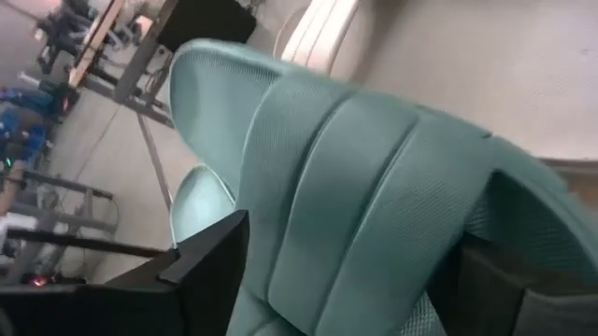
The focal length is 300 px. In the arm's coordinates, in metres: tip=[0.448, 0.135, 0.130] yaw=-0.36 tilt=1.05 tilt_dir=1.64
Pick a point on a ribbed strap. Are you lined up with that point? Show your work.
Ribbed strap: pixel (375, 187)
Going straight down, the gripper lands at: (329, 222)
Gap right in the picture ≈ 0.024 m
Gap up in the picture ≈ 0.002 m
Picture right, in the arm's axes = (cos(yaw), sin(yaw)) = (cos(-0.36), sin(-0.36)) = (0.936, -0.352)
Picture up, in the arm's axes = (-sin(yaw), cos(yaw)) = (0.352, 0.936)
Move = gap right * picture right + gap up * picture up = 0.024 * (0.936, -0.352) + 0.002 * (0.352, 0.936) = (0.023, -0.007) m
New position = tip + move = (0.448, 0.135) + (0.023, -0.007) = (0.471, 0.128) m
Distance to move = sqrt(0.023^2 + (-0.007)^2) = 0.024 m
Lined up (within 0.02 m)? 0.024 >= 0.02, so no
